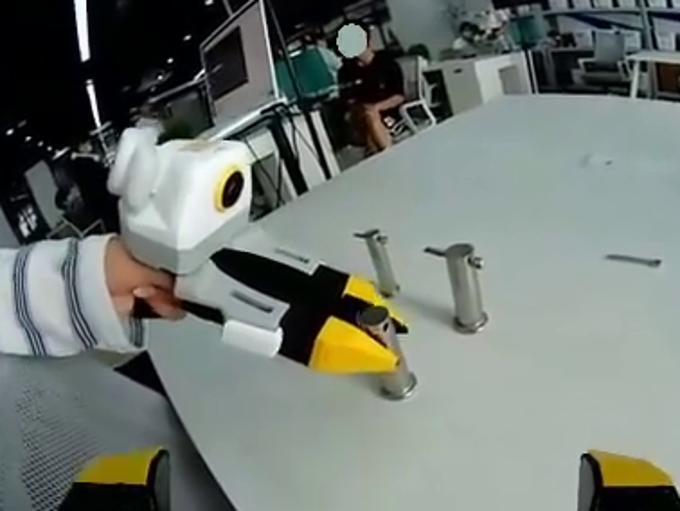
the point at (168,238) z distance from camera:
7.4 inches
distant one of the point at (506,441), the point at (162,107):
the point at (162,107)
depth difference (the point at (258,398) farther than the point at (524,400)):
3.2 inches
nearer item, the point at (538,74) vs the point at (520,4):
the point at (520,4)
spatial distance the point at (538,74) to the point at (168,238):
206.9 inches
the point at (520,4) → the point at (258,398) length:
164.8 inches
